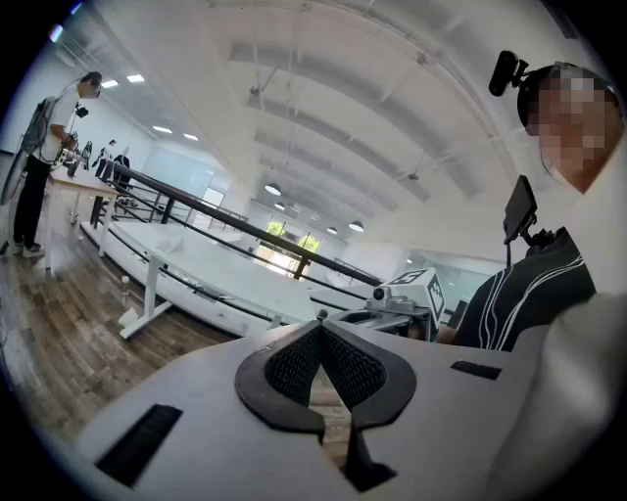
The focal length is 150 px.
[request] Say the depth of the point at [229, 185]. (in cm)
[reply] Close to 548.2 centimetres.
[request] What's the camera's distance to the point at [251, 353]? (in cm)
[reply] The depth is 6.3 centimetres.
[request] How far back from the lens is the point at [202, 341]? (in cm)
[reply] Looks like 94.9 centimetres.
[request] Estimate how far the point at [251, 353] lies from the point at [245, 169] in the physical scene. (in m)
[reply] Roughly 6.733 metres in a straight line.
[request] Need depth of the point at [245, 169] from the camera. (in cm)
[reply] The depth is 521.2 centimetres.
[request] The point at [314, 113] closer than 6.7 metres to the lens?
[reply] yes
